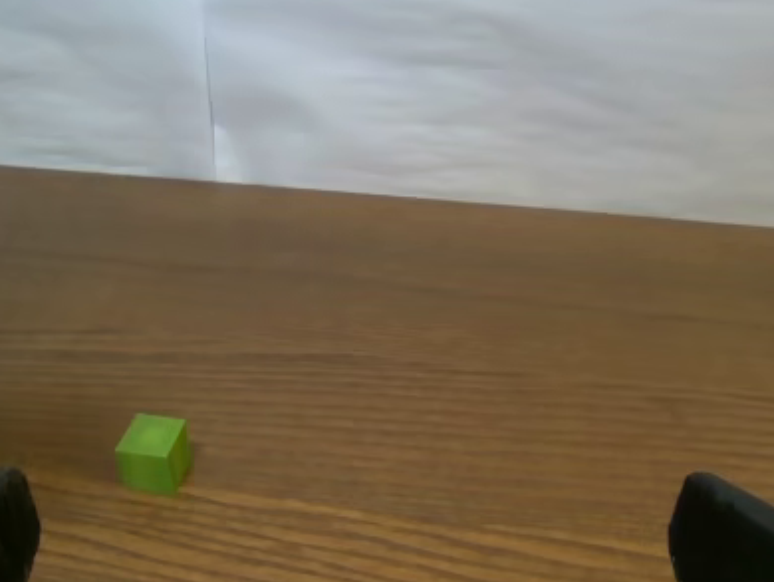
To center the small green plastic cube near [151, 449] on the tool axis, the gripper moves 0.096 m left and 0.130 m down.
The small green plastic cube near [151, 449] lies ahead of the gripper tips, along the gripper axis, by 0.162 m.
